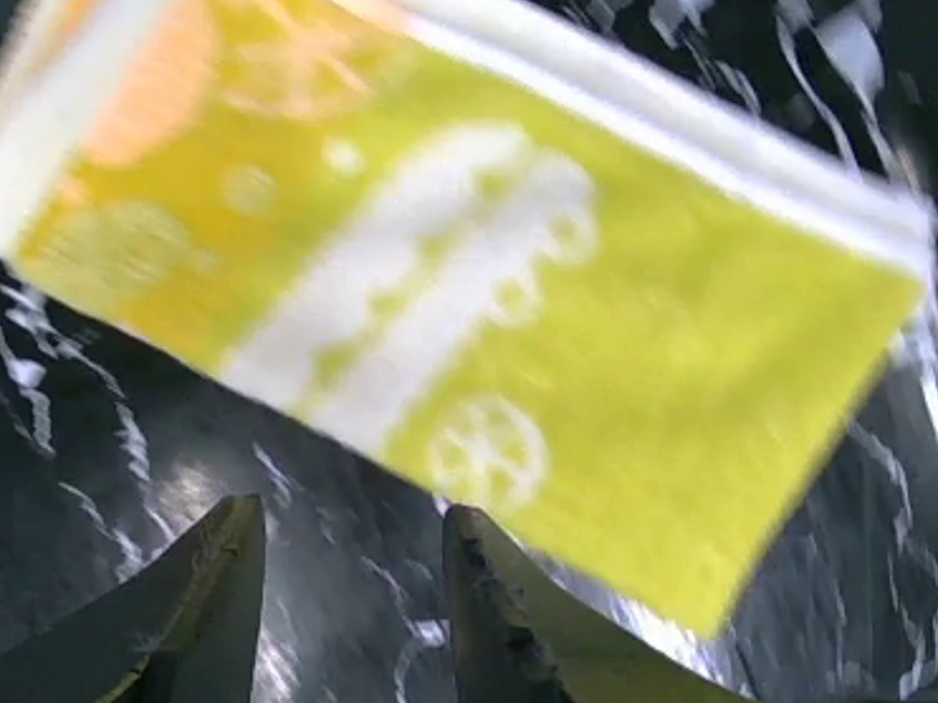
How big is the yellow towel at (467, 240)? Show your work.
True size ≈ 25.0 cm
Edge pixels: (24, 13), (838, 431)
Size in the image = √((838 - 24)² + (431 - 13)²) = 915 px
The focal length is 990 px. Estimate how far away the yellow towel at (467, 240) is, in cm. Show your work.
Distance = focal length × true size / size in the image = 990 × 25.0 / 915 = 27.0 cm
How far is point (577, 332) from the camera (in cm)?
26.4
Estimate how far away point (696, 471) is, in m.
0.264
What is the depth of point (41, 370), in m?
0.287
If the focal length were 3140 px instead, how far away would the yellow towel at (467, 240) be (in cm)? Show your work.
Distance = focal length × true size / size in the image = 3140 × 25.0 / 915 = 85.8 cm
